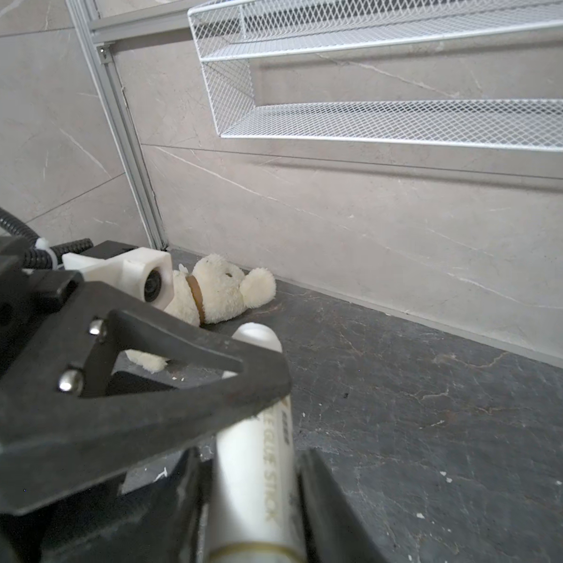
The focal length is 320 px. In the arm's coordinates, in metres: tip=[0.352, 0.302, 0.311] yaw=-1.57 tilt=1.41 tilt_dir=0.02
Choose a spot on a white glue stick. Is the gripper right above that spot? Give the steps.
White glue stick: pixel (251, 486)
Where the gripper would land: (247, 462)
Gap right in the image ≈ 0.002 m
Gap up in the image ≈ -0.012 m
Image right, in the arm's axes = (cos(yaw), sin(yaw)) = (cos(-1.57), sin(-1.57)) = (0.001, -1.000)
Image up, in the arm's axes = (-sin(yaw), cos(yaw)) = (1.000, 0.001)
Move = gap right × image right + gap up × image up = 0.002 × (0.001, -1.000) + (-0.012) × (1.000, 0.001) = (-0.012, -0.002) m
New position = tip + move = (0.352, 0.302) + (-0.012, -0.002) = (0.340, 0.300) m
Distance to move = √((-0.012)² + (-0.002)²) = 0.012 m
Lined up (within 0.02 m)? 0.012 < 0.02, so yes
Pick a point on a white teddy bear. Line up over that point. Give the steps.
White teddy bear: pixel (220, 292)
Where the gripper would land: (247, 462)
Gap right in the image ≈ -0.070 m
Gap up in the image ≈ 0.364 m
Image right, in the arm's axes = (cos(yaw), sin(yaw)) = (cos(-1.57), sin(-1.57)) = (0.001, -1.000)
Image up, in the arm's axes = (-sin(yaw), cos(yaw)) = (1.000, 0.001)
Move = gap right × image right + gap up × image up = -0.070 × (0.001, -1.000) + 0.364 × (1.000, 0.001) = (0.364, 0.070) m
New position = tip + move = (0.352, 0.302) + (0.364, 0.070) = (0.716, 0.372) m
Distance to move = √(0.364² + 0.070²) = 0.371 m
Lined up before moving (within 0.02 m)? 0.371 ≥ 0.02, so no
